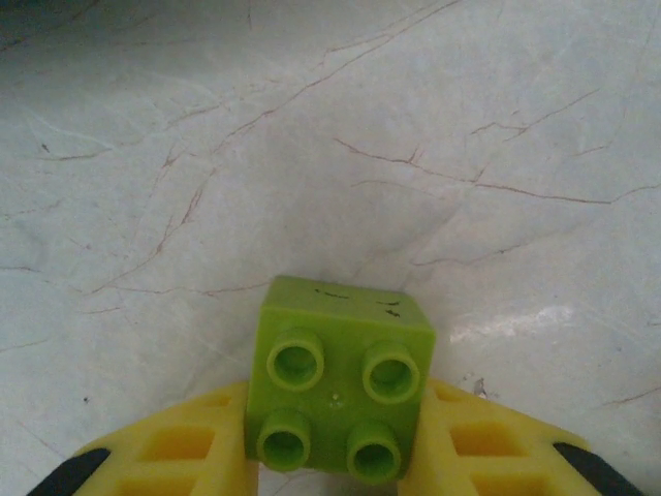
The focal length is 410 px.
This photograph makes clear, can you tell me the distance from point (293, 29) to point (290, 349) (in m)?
0.061

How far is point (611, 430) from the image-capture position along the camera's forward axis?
0.099 metres

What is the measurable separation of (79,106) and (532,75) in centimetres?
9.1

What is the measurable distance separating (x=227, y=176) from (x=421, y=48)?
0.047 m

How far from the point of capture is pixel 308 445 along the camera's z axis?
70 mm

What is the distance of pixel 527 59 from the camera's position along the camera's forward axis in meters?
0.081

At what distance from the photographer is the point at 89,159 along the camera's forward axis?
0.270ft

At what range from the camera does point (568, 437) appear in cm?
6.5

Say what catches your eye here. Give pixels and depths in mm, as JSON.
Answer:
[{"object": "lime green lego", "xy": [338, 398], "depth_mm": 72}, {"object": "tabletop", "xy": [413, 155], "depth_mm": 84}]

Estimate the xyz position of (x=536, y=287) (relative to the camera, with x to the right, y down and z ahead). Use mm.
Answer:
(48, 9, 91)

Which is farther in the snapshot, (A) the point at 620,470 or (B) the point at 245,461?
(A) the point at 620,470

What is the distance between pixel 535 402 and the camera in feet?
0.318

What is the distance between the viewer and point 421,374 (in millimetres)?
71

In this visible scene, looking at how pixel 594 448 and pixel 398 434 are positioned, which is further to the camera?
pixel 594 448

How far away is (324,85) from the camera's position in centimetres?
8.1

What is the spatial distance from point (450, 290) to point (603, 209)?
37 mm

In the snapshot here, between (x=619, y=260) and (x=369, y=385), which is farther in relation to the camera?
(x=619, y=260)

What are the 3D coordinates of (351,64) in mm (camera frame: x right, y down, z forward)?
(5, -37, 80)
